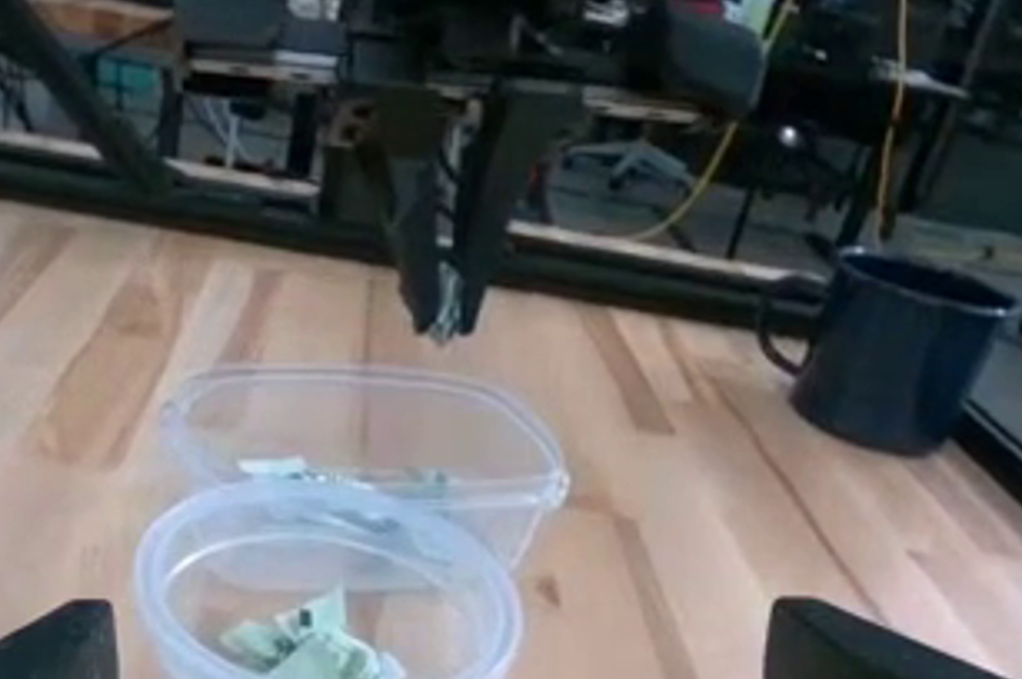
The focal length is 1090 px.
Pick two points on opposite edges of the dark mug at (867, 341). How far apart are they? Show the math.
Real size ≈ 10.8 cm
Edge pixels: (826, 427), (906, 262)
Size in pixels = √((906 − 826)² + (427 − 262)²) = 183 px
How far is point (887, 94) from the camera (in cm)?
344.0
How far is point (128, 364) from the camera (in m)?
0.521
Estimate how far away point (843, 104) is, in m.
3.472
